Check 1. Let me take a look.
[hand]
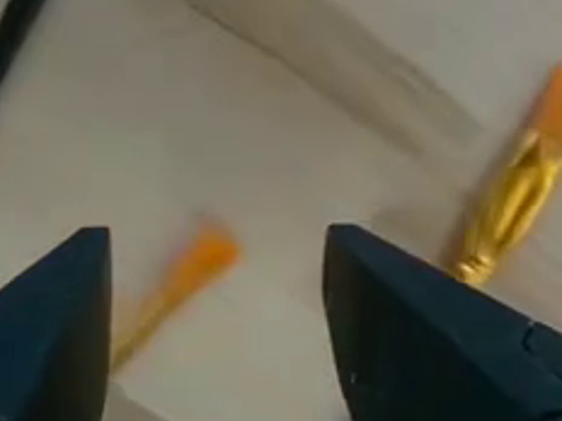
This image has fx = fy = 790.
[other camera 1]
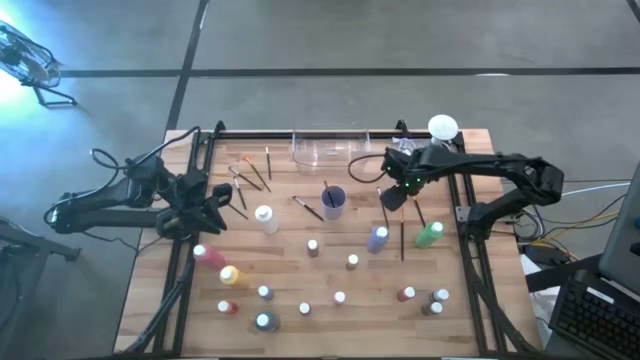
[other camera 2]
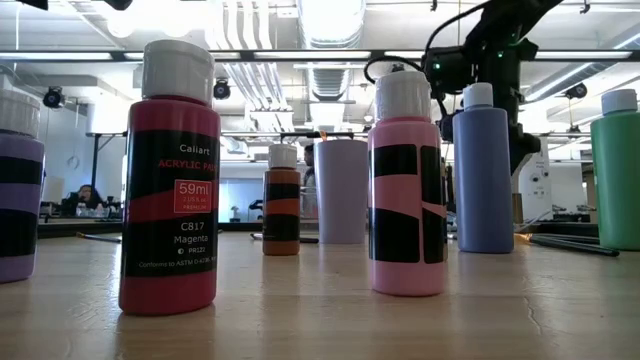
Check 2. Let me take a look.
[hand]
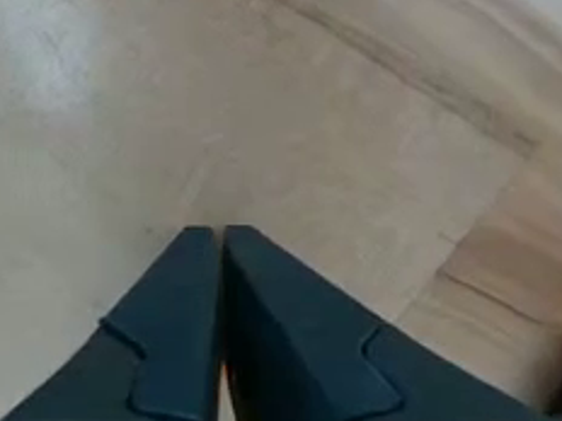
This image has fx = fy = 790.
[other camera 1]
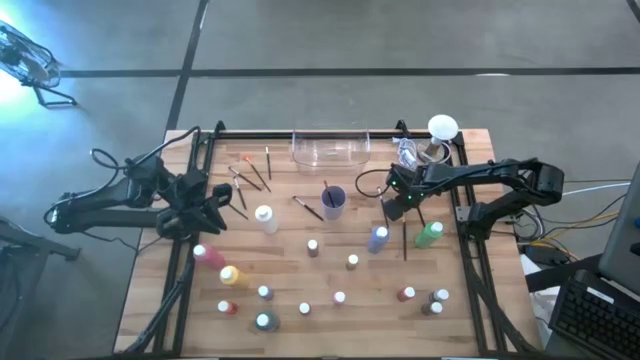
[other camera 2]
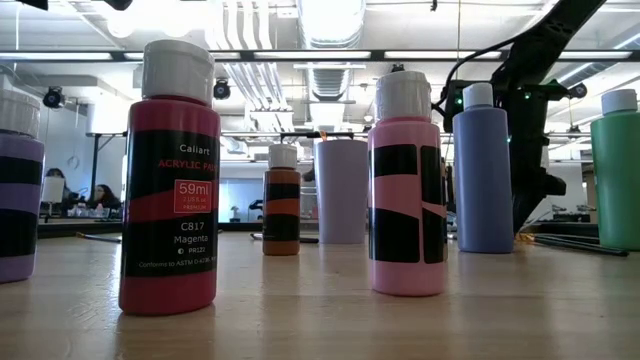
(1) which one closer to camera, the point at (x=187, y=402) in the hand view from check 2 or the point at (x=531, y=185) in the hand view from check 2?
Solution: the point at (x=187, y=402) in the hand view from check 2
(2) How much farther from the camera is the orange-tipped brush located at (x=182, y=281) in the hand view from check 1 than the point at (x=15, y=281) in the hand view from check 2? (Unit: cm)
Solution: 7.2 centimeters
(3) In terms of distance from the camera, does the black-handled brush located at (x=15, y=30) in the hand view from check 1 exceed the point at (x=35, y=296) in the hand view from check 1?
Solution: yes
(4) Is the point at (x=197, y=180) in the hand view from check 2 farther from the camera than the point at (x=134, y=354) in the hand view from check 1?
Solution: no
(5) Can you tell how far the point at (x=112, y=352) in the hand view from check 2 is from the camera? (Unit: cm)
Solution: 6.9 centimeters
